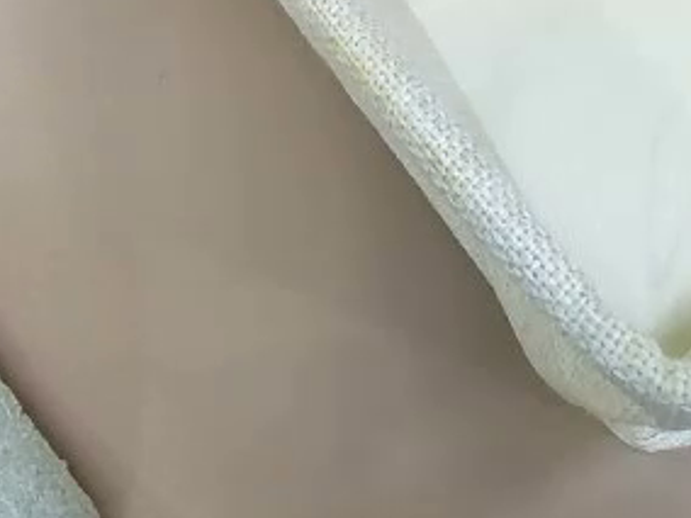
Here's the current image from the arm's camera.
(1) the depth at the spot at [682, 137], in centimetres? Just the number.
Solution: 23.4
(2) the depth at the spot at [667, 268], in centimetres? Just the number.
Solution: 23.0
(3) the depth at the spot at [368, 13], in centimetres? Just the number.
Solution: 13.0
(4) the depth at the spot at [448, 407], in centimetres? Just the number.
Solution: 24.3
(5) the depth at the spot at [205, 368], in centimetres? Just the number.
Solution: 26.4
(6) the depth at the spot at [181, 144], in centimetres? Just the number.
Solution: 27.7
